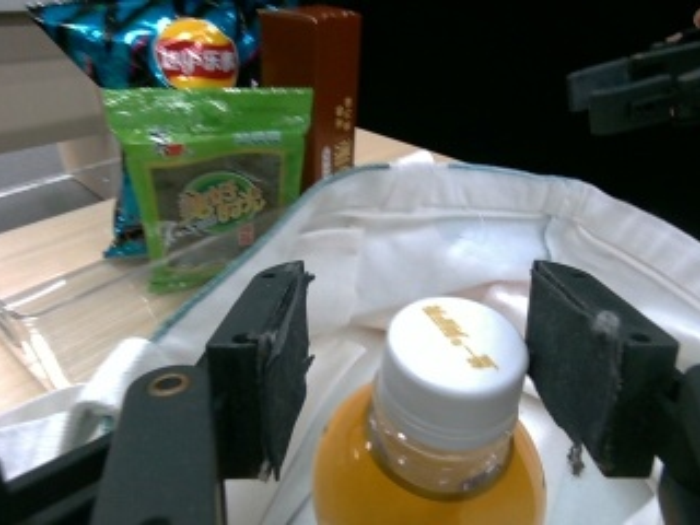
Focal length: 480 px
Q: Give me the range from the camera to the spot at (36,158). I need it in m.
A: 2.036
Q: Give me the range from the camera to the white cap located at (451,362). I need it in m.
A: 0.079
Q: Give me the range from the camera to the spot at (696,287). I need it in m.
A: 0.241
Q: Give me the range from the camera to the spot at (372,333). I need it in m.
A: 0.318
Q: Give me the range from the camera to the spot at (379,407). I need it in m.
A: 0.090
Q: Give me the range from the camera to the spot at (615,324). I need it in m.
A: 0.071
